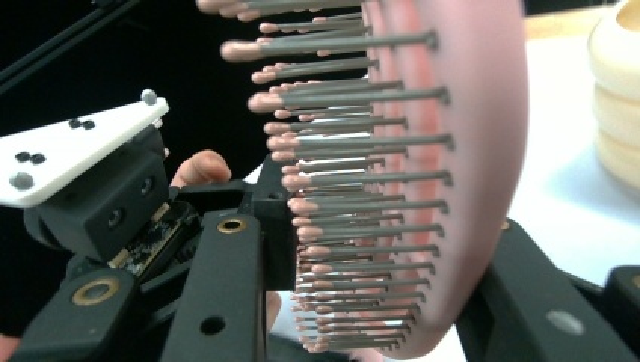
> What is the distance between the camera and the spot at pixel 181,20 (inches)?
About 39.1 in.
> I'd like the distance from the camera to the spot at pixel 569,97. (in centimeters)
28.9 cm from the camera.
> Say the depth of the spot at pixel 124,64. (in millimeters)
It's about 969 mm away.
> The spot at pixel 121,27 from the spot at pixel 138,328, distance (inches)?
They're about 44.4 in apart.
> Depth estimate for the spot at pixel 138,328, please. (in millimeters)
The camera is 58 mm from the spot at pixel 138,328.
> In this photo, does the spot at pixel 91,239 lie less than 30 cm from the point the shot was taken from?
Yes
